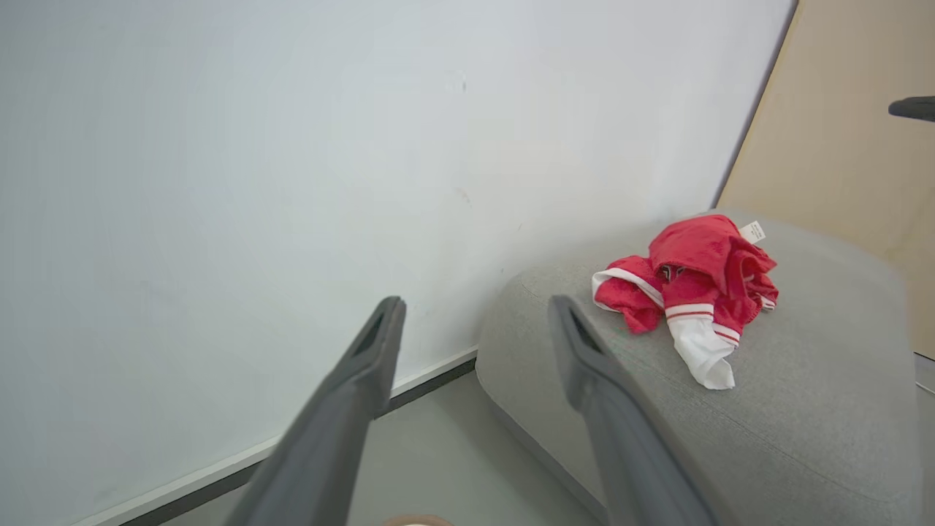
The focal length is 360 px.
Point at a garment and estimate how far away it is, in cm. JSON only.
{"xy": [699, 282], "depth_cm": 42.9}
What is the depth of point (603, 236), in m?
1.014
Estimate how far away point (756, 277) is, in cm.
46.2
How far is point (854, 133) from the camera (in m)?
1.077
